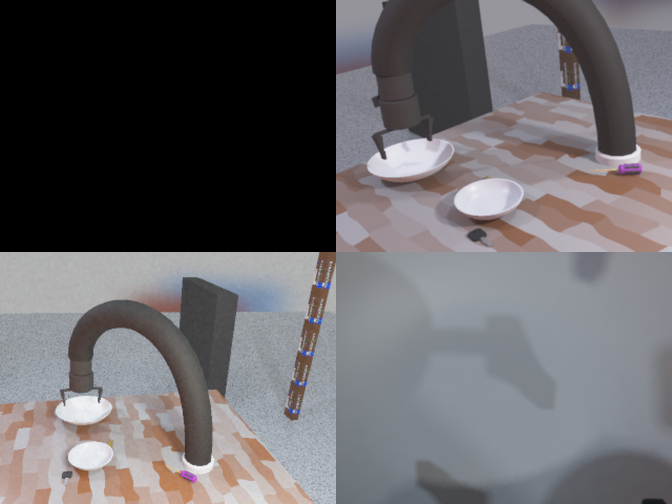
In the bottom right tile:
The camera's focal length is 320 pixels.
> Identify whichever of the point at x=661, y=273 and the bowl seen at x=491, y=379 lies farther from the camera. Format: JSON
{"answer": "bowl seen at x=491, y=379"}
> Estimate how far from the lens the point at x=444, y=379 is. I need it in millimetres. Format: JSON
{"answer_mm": 141}
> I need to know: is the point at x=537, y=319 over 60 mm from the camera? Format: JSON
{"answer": true}
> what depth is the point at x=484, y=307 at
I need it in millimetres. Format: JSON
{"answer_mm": 130}
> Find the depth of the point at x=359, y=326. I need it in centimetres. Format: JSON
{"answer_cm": 12.1}
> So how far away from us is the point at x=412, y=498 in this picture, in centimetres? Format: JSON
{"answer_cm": 15.8}
